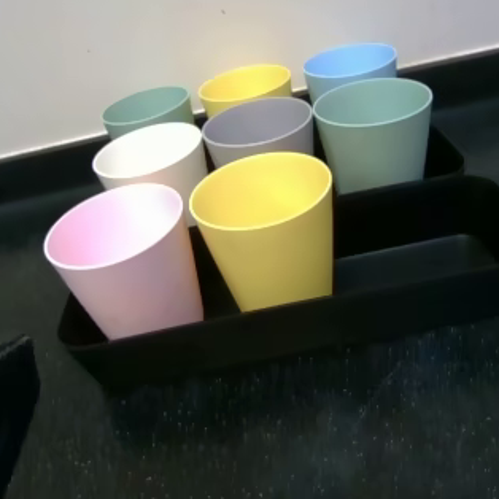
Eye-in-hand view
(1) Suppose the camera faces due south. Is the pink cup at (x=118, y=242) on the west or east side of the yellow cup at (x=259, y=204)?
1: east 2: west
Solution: 1
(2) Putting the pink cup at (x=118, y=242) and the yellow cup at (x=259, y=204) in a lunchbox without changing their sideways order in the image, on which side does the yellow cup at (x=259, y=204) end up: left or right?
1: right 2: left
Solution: 1
